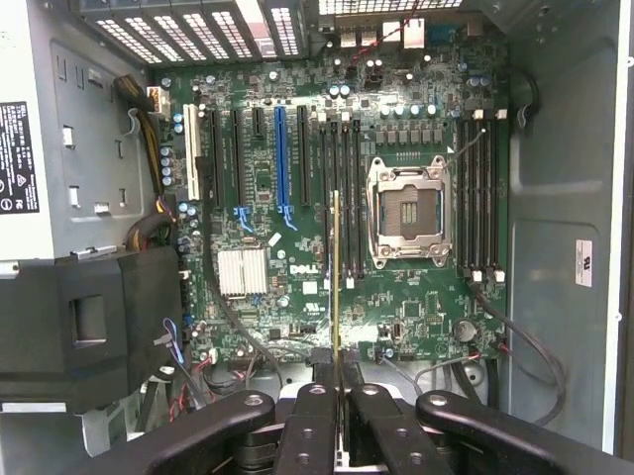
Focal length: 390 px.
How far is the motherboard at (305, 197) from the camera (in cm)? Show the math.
Real size: about 30.6 cm
Edge pixels: (178, 201), (506, 191)
Size in pixels = sqrt((506 - 178)^2 + (201 - 191)^2) = 328 px
Distance = focal length * real size / size in pixels = 390 * 30.6 / 328 = 36.4 cm
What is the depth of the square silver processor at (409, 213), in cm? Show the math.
Real size: about 8.4 cm
Edge pixels: (408, 166), (410, 257)
Size in pixels = sqrt((410 - 408)^2 + (257 - 166)^2) = 91 px
Distance = focal length * real size / size in pixels = 390 * 8.4 / 91 = 36.0 cm
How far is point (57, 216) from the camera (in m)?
0.24
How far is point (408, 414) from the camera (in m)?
0.10
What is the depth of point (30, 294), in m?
0.23
